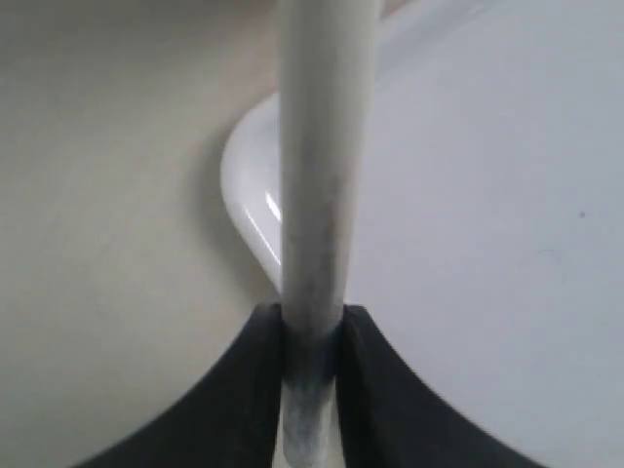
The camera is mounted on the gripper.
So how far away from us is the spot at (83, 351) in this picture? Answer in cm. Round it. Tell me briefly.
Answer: Roughly 21 cm from the viewpoint.
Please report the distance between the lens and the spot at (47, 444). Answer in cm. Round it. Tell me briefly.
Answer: Roughly 22 cm.
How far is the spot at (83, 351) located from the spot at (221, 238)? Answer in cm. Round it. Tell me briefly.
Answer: The distance is about 8 cm.
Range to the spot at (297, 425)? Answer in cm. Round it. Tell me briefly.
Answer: About 12 cm.
